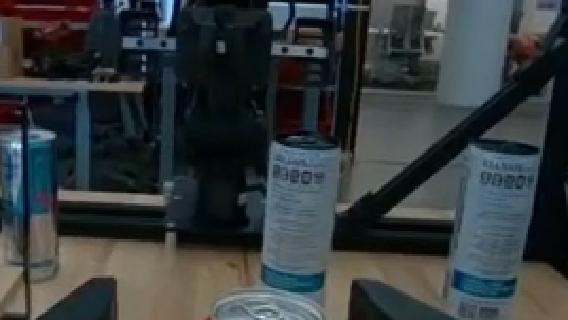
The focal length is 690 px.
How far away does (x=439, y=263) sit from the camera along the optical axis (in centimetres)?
76.7

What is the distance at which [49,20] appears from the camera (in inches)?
134.78

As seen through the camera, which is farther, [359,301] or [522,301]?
[522,301]

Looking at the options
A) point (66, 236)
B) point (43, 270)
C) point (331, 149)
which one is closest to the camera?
point (331, 149)

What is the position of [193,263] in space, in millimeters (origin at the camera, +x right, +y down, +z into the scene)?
(-95, 108, 706)

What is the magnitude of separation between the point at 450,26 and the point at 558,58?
14.392ft

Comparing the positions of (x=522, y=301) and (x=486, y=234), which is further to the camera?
(x=522, y=301)

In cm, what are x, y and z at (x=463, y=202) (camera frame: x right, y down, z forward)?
(14.6, 3.6, 59.3)

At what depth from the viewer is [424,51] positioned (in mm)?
4929

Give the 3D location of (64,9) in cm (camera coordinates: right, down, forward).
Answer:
(-112.1, -77.0, 342.3)

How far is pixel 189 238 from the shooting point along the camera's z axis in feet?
2.516

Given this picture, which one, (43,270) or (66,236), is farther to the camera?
(66,236)

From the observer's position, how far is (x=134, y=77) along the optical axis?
9.653ft

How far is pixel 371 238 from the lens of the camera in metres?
0.780

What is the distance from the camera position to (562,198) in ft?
2.535

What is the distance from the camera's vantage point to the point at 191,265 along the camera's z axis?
69.8cm

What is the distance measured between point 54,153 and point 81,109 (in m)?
2.385

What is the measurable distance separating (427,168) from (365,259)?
0.382 feet

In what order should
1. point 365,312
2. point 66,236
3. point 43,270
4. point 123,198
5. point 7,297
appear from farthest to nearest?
point 123,198
point 66,236
point 43,270
point 7,297
point 365,312

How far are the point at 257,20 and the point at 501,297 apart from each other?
30.5 cm

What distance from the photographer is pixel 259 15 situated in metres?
0.567

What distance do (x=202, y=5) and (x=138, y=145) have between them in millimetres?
3046

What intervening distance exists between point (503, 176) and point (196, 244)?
34.0 cm
